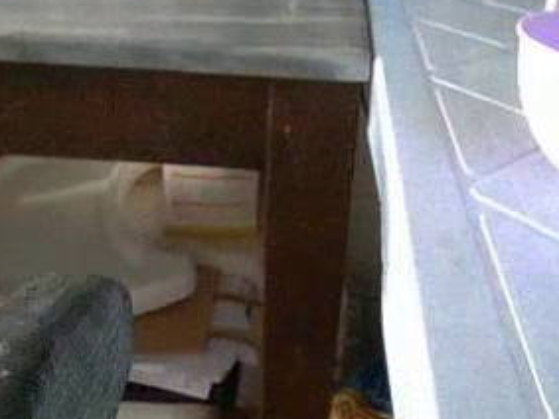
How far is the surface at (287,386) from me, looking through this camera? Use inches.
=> 26.9 inches.
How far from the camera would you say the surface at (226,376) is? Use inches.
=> 38.7 inches.
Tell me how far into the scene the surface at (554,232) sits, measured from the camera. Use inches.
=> 11.8 inches.
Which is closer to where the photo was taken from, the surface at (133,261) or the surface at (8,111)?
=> The surface at (8,111).
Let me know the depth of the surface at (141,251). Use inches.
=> 42.8 inches.
